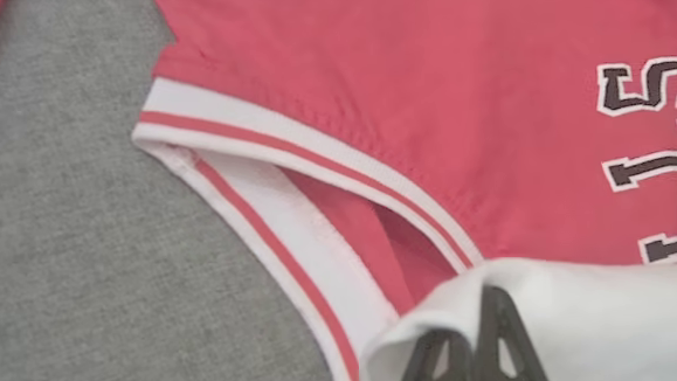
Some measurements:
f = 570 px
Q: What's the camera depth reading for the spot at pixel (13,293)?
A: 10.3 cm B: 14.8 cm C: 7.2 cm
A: B
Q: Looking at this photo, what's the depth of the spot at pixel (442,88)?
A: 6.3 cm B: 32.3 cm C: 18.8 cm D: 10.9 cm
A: C
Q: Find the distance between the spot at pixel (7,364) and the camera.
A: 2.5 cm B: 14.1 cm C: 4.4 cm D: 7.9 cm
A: B
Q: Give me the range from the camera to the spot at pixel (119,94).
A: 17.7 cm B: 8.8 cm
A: A
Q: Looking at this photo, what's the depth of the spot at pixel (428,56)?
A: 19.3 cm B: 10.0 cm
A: A
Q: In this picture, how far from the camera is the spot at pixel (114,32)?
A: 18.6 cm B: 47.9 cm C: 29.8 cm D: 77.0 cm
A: A
